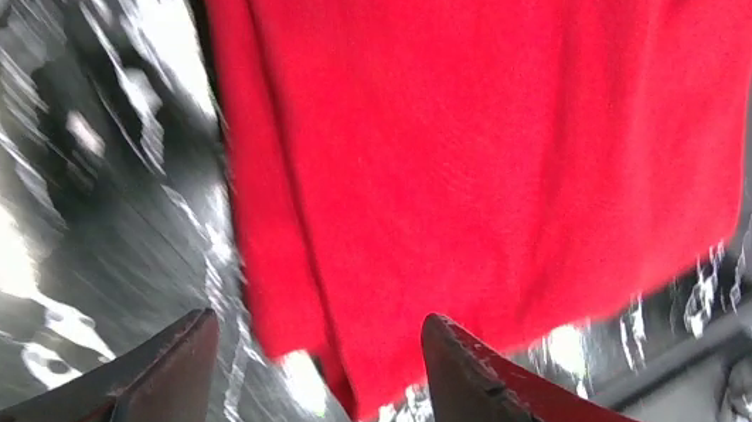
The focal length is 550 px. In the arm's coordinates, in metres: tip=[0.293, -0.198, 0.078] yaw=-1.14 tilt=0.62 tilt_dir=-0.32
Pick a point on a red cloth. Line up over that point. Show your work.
Red cloth: at (486, 105)
Going straight down, the gripper lands at: (247, 241)
Offset right in the picture: about 0.083 m
Offset up in the picture: about 0.047 m
Picture right, in the arm's axes = (cos(yaw), sin(yaw)) = (cos(-1.14), sin(-1.14)) = (0.418, -0.909)
Picture up, in the arm's axes = (-sin(yaw), cos(yaw)) = (0.909, 0.418)
Move = offset right * picture right + offset up * picture up = 0.083 * (0.418, -0.909) + 0.047 * (0.909, 0.418) = (0.077, -0.056) m
Goal = tip + move = (0.293, -0.198) + (0.077, -0.056) = (0.370, -0.254) m
Distance to move = sqrt(0.077^2 + (-0.056)^2) = 0.095 m
Lined up before the move (within 0.02 m)? 0.095 >= 0.02, so no
